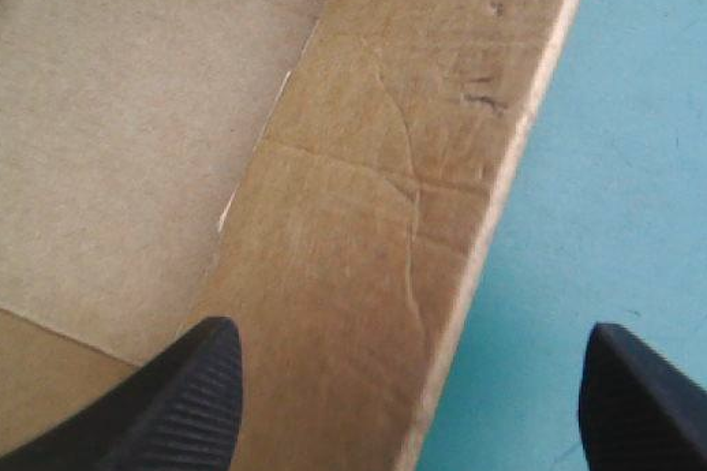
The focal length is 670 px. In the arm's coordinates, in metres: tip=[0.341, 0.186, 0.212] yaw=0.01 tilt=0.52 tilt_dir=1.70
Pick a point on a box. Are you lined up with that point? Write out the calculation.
Box: at (209, 187)
Where the gripper would land: (428, 333)
Error right in the image ~ -0.082 m
Error up in the image ~ 0.051 m
Image right, in the arm's axes = (cos(yaw), sin(yaw)) = (cos(0.01), sin(0.01)) = (1.000, 0.010)
Image up, in the arm's axes = (-sin(yaw), cos(yaw)) = (-0.010, 1.000)
Move = error right * image right + error up * image up = -0.082 * (1.000, 0.010) + 0.051 * (-0.010, 1.000) = (-0.083, 0.050) m
Goal = tip + move = (0.341, 0.186) + (-0.083, 0.050) = (0.258, 0.236) m
Distance to move = sqrt((-0.083)**2 + 0.050**2) = 0.097 m
Lined up (within 0.02 m)? 0.097 >= 0.02, so no
